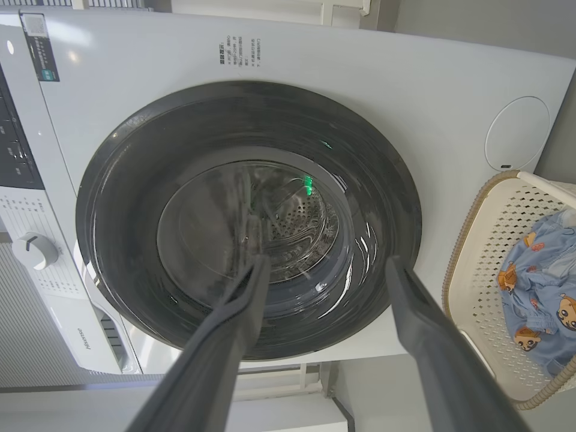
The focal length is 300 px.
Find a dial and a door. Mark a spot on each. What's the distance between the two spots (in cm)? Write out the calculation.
Dial: pixel (34, 250), depth ≈ 40.3 cm
Door: pixel (114, 197), depth ≈ 35.6 cm
Difference across the image ≈ 16.7 cm
Depth difference = 40.3 − 35.6 = 4.7 cm
Straight-line distance = √(difference across the image² + depth difference²) = √(16.7² + 4.7²) = 17.3 cm
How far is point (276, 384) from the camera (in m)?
1.798
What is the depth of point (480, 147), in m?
0.425
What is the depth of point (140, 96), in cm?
32.9
